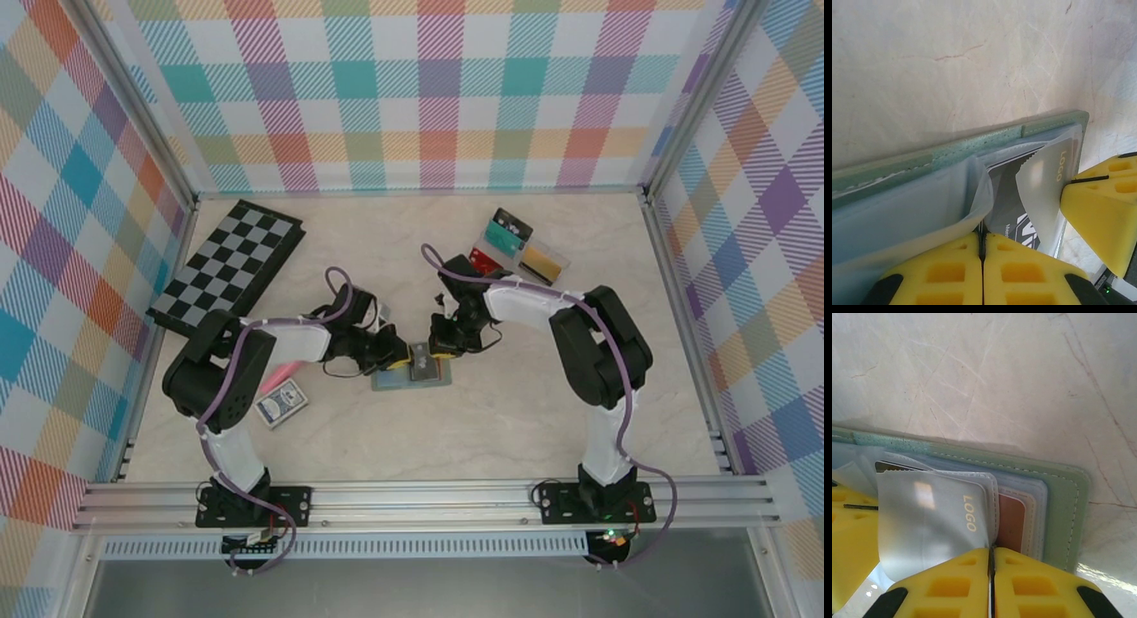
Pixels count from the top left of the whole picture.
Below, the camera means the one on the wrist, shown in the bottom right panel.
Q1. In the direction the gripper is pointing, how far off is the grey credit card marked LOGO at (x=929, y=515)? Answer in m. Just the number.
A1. 0.011

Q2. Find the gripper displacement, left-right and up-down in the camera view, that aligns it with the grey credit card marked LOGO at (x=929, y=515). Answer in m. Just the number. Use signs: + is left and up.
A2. (0.024, 0.012)

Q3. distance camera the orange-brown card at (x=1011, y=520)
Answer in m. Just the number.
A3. 0.088

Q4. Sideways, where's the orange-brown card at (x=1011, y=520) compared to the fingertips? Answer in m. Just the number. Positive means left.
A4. -0.007

